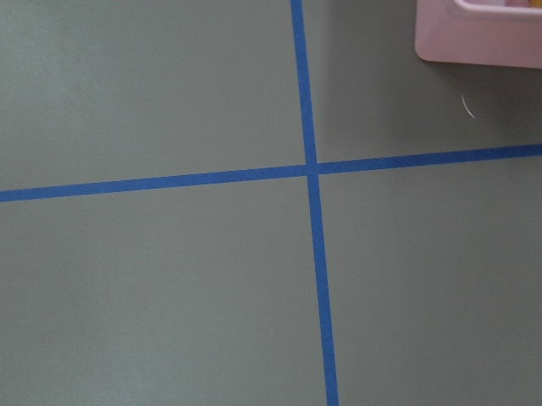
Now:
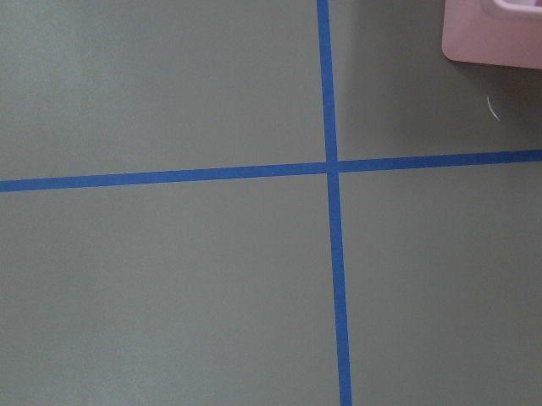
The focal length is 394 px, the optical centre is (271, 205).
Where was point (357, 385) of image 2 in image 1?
[343, 383]
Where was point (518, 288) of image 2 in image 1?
[499, 283]
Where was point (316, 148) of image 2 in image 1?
[295, 151]
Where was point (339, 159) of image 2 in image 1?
[318, 161]
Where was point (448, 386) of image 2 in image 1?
[433, 382]
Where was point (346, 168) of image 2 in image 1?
[326, 170]
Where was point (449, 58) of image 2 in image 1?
[422, 58]
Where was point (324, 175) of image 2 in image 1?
[304, 177]
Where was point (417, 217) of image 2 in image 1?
[397, 216]
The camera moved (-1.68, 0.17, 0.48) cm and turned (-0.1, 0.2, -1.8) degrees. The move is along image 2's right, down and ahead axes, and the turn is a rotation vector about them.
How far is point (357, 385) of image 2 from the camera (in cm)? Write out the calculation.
Same point in image 1: (343, 383)
Lens distortion: small
Corrected for the turn = (343, 383) rotated by (0.1, -0.2, 1.8) degrees = (336, 384)
Parallax in x = 336 - 357 = -21 px
Pixels from centre = 336 - 271 = 65 px
Depth = (focal length * move right - pixels from centre * move ahead) / parallax = (394 * (-1.68) - 65 * 0.48) / (-21) = (-661.92 - 31.2) / (-21) = -693.12 / (-21) = 33.0 cm
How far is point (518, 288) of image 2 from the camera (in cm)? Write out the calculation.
Same point in image 1: (499, 283)
Lens distortion: small
Corrected for the turn = (499, 283) rotated by (0.1, -0.2, 1.8) degrees = (495, 289)
Parallax in x = 495 - 518 = -23 px
Pixels from centre = 495 - 271 = 224 px
Depth = (focal length * move right - pixels from centre * move ahead) / parallax = (394 * (-1.68) - 224 * 0.48) / (-23) = (-661.92 - 107.52) / (-23) = -769.44 / (-23) = 33.5 cm
